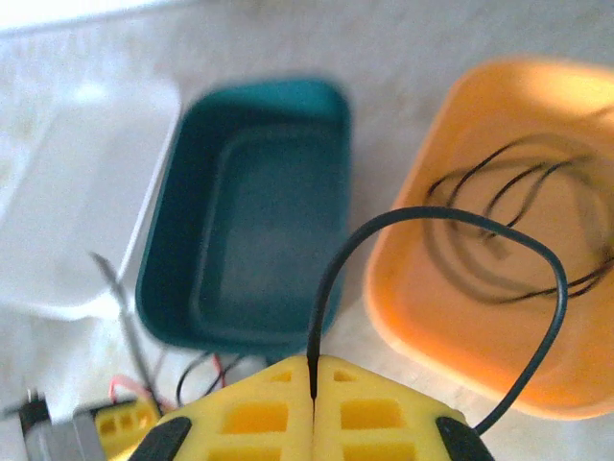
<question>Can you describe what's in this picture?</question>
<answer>A yellow gripper holds a bent black cable in front of a dark teal container, an orange bin with dark cables in it, and a white object on a pale surface.</answer>
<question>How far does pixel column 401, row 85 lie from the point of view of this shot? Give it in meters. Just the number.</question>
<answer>0.391</answer>
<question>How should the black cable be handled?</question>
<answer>Hold it gently but firmly, and move it slowly so the loose loop doesn't snag on anything.</answer>
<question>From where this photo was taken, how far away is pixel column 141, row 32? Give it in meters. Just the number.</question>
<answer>0.531</answer>
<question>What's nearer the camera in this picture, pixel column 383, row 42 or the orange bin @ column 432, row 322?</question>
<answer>orange bin @ column 432, row 322</answer>
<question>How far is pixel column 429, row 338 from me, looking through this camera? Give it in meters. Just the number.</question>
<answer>0.292</answer>
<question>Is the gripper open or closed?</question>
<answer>Closed, pinching a cable.</answer>
